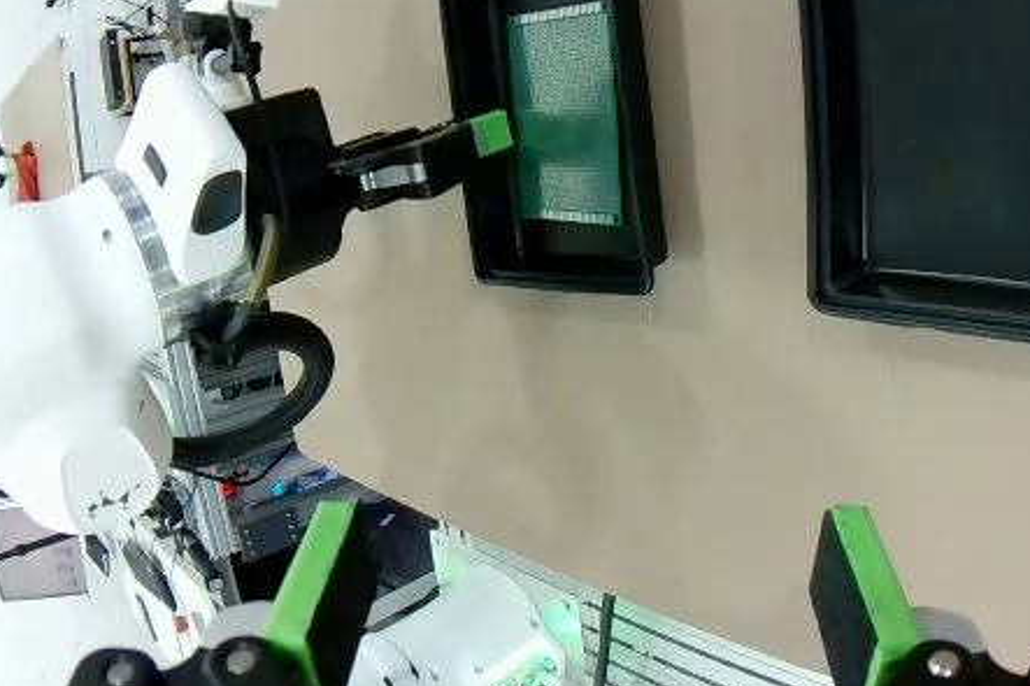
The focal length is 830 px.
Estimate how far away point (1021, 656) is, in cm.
32.2
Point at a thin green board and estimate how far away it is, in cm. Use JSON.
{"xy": [563, 70], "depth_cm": 44.7}
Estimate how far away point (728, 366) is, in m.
0.41
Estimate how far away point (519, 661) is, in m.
0.77
